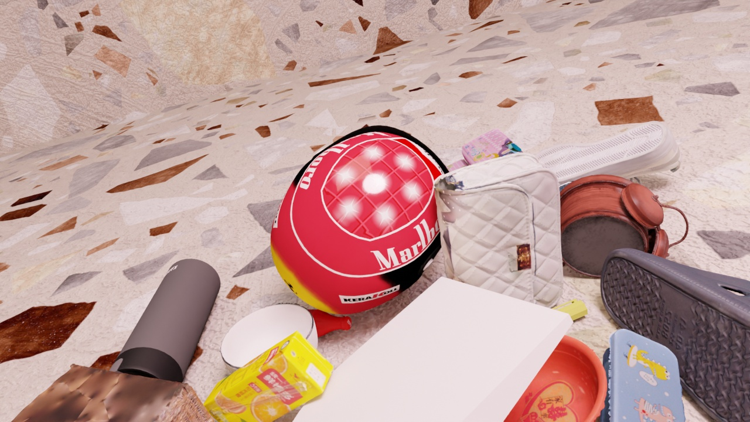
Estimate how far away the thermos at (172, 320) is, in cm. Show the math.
Opposite edges: (207, 263), (143, 376)
Physical span across the view ~ 17.4 cm
Span in the image = sqrt((207 - 143)**2 + (376 - 263)**2) = 130 px
Focal length ~ 540 px
Distance from the camera = focal length * physical span / span in the image = 540 * 17.4 / 130 = 72.3 cm
